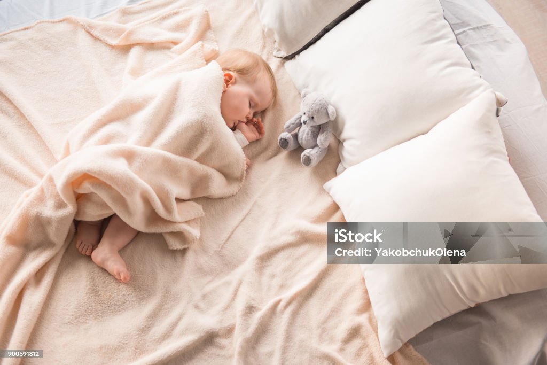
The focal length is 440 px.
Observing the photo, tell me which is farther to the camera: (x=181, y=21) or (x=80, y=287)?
(x=181, y=21)

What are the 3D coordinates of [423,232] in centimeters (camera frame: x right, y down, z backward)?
(33, 11, -98)

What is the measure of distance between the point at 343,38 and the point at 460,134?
473mm

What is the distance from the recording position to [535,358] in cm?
95

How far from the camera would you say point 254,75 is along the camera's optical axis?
4.52 ft

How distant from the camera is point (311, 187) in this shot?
49.7 inches

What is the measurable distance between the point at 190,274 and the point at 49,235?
1.11 feet

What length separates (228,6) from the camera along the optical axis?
1.63m

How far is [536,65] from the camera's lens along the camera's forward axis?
1455mm

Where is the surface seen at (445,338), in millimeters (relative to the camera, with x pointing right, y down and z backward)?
(391, 353, -1009)

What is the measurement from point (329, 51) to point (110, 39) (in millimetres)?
750

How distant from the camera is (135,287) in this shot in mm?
1059

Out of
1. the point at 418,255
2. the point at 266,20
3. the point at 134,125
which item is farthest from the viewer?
the point at 266,20

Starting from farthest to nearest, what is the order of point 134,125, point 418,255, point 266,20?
1. point 266,20
2. point 134,125
3. point 418,255

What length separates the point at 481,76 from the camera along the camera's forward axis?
1331 mm

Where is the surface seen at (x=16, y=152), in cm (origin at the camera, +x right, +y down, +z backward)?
(-72, -9, -125)

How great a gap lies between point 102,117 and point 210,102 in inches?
11.3

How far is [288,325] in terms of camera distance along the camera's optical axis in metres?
1.03

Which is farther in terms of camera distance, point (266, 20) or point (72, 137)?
point (266, 20)

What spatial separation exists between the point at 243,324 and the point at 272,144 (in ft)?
1.88

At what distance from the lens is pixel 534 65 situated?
1.46m

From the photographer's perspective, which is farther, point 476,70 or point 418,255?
point 476,70

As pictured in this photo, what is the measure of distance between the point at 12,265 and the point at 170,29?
3.07 feet
